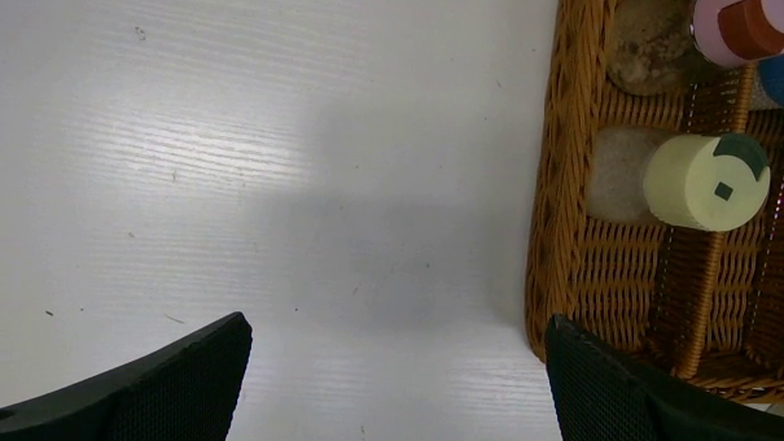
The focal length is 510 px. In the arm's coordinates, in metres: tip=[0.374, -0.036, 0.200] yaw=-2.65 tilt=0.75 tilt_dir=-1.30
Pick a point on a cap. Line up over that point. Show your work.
Cap: at (704, 183)
Going straight down, the gripper lands at: (350, 244)
Gap right in the picture ≈ 0.159 m
Gap up in the picture ≈ 0.040 m
Picture right, in the arm's axes = (cos(yaw), sin(yaw)) = (cos(-2.65), sin(-2.65)) = (-0.882, -0.472)
Picture up, in the arm's axes = (-sin(yaw), cos(yaw)) = (0.472, -0.882)
Move = gap right * picture right + gap up * picture up = 0.159 * (-0.882, -0.472) + 0.040 * (0.472, -0.882) = (-0.121, -0.110) m
New position = tip + move = (0.374, -0.036) + (-0.121, -0.110) = (0.253, -0.146) m
Length of the move = sqrt((-0.121)^2 + (-0.110)^2) = 0.164 m
Lined up already (within 0.02 m)? 0.164 >= 0.02, so no
